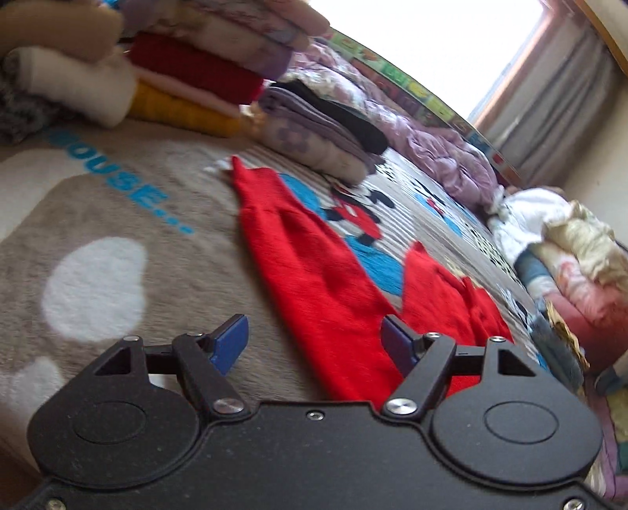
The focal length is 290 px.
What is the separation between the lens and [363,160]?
49.4 cm

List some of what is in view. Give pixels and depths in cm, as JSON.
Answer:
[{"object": "lilac duvet", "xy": [431, 141], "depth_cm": 147.1}, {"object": "cartoon-print blanket", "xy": [118, 219], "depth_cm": 17.3}, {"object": "red knitted garment", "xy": [322, 282], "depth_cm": 24.6}]

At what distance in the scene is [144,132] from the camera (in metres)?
0.272

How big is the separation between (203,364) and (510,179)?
216.3 centimetres

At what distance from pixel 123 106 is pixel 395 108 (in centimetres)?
164.2

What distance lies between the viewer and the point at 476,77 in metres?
1.476

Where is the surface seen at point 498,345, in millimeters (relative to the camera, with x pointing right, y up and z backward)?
(60, -31, -79)

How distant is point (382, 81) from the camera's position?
60.39 inches

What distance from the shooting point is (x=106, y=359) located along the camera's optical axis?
6.8 cm

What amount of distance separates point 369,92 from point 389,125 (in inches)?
11.28

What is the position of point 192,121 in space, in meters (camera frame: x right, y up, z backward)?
(-0.162, 0.173, -0.334)

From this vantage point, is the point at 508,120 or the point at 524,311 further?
the point at 508,120

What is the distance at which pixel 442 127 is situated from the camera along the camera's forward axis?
160.5 cm

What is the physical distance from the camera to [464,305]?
39.2 centimetres

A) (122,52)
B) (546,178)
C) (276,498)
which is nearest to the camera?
(276,498)

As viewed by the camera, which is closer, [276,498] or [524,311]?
[276,498]

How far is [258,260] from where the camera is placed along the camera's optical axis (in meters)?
0.221

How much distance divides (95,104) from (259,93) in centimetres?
21.8
